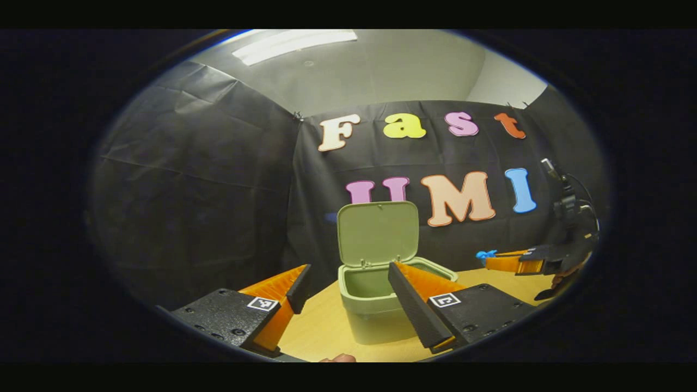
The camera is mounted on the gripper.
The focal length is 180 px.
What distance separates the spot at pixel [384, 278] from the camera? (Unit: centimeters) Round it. It's about 37 centimeters away.
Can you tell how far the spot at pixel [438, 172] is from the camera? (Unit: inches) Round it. Depth: 29 inches.
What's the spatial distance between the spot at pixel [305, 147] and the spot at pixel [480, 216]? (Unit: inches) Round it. Just about 43 inches.
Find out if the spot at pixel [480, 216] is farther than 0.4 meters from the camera Yes.
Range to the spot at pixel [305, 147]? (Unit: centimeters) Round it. 104 centimeters from the camera.
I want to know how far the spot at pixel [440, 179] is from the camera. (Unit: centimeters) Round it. Approximately 72 centimeters.
